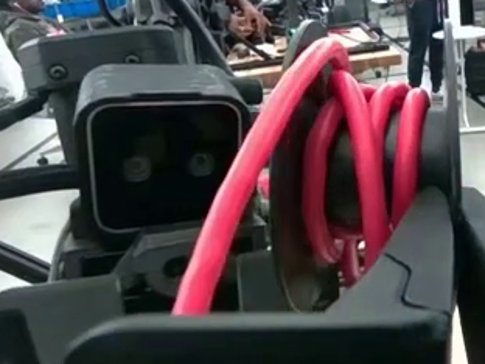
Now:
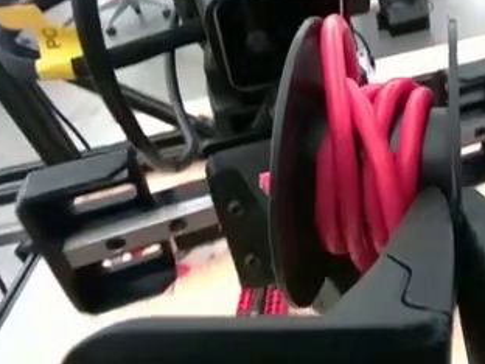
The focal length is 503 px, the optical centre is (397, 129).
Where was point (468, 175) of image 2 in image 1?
moved
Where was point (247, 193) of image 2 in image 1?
moved
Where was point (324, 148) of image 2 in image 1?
moved
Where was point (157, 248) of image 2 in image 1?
moved
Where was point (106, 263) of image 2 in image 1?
out of view
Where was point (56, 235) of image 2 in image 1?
moved
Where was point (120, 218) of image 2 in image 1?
moved
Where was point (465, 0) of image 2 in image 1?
hidden
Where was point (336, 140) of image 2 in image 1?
moved
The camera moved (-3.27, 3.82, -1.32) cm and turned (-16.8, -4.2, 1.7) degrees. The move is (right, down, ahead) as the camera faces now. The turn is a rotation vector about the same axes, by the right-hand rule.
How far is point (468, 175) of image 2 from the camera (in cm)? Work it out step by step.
In image 1: it moved, so can't triangulate
Depth: about 22.8 cm
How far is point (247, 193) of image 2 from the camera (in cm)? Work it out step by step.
In image 1: it moved, so can't triangulate
Depth: about 16.3 cm
